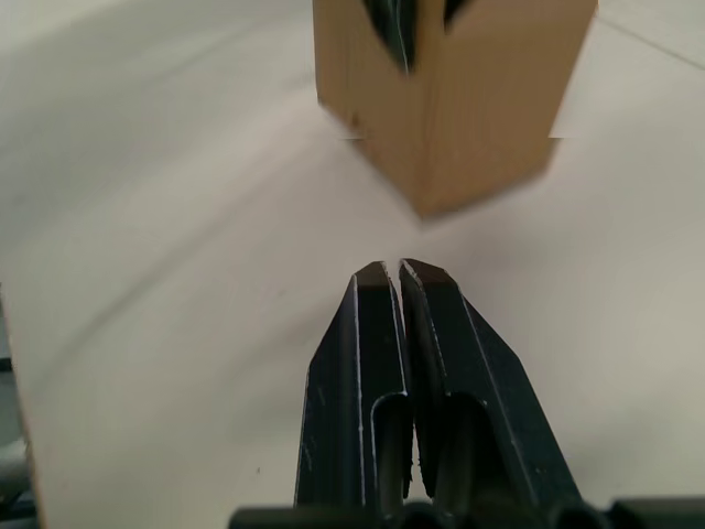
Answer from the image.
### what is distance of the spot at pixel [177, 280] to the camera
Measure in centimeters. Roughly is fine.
18

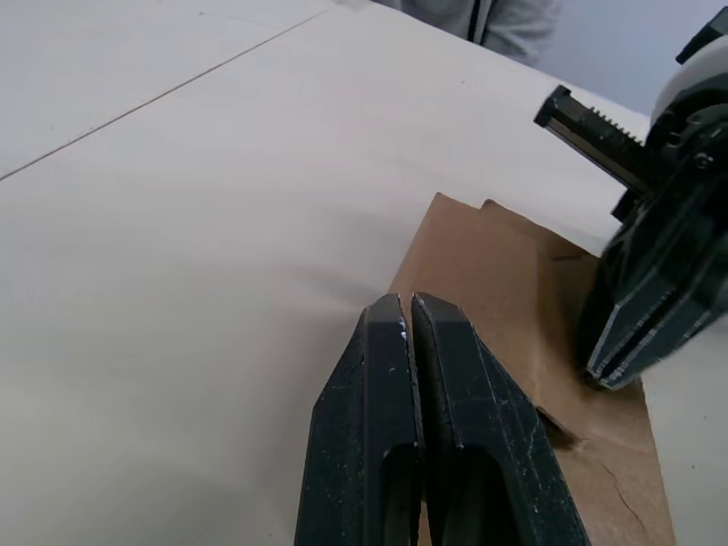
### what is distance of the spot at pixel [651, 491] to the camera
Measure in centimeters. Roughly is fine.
9

